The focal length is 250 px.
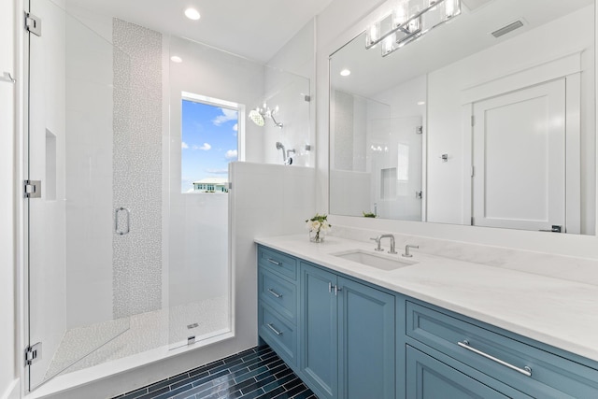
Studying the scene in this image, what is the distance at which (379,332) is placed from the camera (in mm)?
1059

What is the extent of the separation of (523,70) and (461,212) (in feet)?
2.37

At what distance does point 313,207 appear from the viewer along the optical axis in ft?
7.96

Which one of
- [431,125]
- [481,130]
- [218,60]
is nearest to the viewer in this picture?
[481,130]

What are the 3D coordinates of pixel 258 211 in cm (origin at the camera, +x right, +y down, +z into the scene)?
(-34, 10, 207)

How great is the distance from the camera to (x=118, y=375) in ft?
4.99

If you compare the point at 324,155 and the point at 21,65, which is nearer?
the point at 21,65

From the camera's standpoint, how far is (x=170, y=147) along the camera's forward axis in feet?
7.57

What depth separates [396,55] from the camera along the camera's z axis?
1737mm

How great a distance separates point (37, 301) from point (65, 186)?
890 millimetres

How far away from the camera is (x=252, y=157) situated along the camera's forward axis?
234 centimetres

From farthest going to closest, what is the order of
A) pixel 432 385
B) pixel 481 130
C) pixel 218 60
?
pixel 218 60 > pixel 481 130 > pixel 432 385

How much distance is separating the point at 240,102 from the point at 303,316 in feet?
6.89

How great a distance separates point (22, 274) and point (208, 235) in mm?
1177

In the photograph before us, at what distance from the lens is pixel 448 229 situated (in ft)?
4.70

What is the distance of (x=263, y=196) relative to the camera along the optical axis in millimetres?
2096

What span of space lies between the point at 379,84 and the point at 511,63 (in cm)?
83

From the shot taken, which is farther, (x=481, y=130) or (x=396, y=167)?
(x=396, y=167)

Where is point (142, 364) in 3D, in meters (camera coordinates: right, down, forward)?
(-1.01, 1.07, 1.59)

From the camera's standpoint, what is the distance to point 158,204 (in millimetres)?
2295

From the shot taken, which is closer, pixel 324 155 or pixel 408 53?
pixel 408 53

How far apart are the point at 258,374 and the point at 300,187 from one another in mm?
1495

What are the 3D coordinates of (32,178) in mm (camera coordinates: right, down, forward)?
(-1592, -128, 1463)
